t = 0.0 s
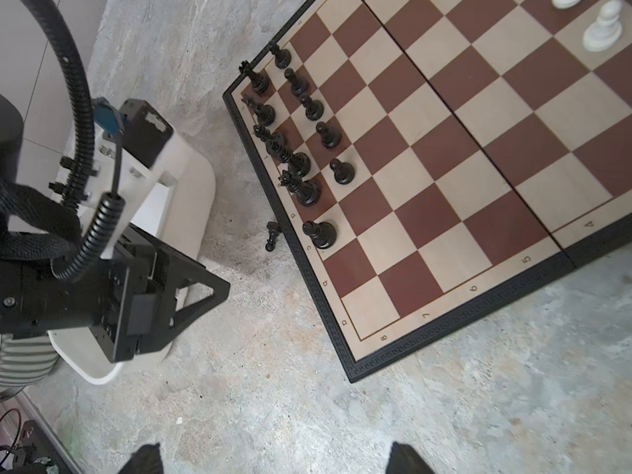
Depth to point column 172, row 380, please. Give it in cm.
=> 34.2
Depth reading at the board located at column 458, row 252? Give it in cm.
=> 23.6
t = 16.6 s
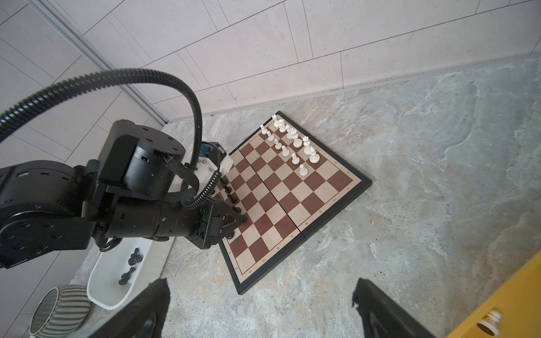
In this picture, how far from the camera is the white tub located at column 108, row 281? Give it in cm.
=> 45.1
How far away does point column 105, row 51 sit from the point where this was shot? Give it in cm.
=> 62.4
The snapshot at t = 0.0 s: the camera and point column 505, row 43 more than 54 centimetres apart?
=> nope
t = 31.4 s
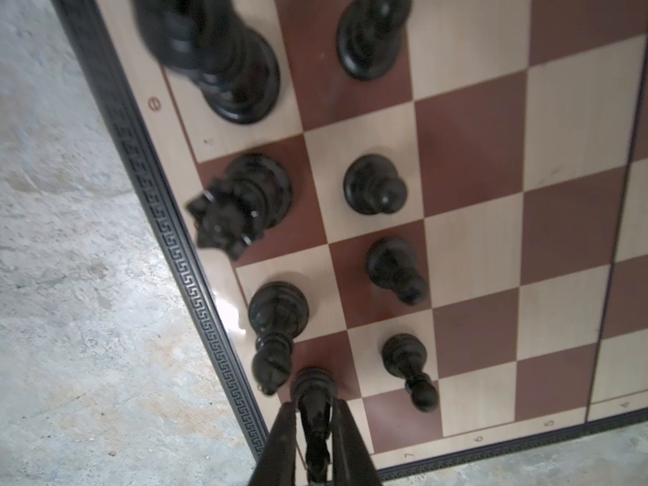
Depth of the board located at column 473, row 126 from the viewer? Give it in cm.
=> 8.2
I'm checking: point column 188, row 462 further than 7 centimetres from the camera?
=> yep
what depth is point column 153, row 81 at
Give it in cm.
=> 7.1
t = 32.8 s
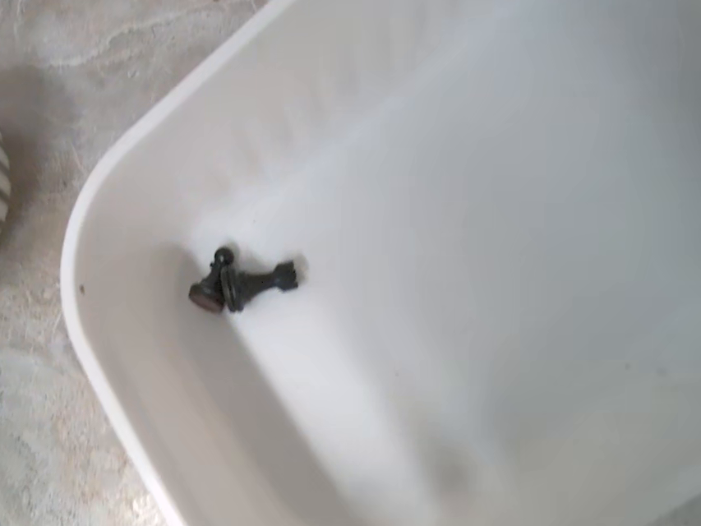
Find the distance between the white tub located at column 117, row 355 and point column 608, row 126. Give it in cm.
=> 18.5
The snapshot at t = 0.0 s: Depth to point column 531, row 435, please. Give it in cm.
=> 21.3
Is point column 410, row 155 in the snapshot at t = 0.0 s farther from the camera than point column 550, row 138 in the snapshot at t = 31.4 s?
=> yep
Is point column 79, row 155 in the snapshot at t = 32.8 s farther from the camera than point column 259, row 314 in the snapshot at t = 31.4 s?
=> yep
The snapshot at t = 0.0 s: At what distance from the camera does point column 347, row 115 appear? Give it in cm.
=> 29.3
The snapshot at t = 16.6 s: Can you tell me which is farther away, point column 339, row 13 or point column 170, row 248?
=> point column 170, row 248
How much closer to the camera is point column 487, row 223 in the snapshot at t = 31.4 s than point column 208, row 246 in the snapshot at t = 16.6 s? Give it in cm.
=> 18.0
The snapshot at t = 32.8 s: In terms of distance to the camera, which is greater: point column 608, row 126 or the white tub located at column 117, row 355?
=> point column 608, row 126
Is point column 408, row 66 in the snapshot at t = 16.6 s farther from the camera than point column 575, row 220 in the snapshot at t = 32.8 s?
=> yep
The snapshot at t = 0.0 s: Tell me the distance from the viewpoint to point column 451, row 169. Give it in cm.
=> 24.9
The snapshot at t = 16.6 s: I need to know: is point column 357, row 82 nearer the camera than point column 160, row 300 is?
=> nope
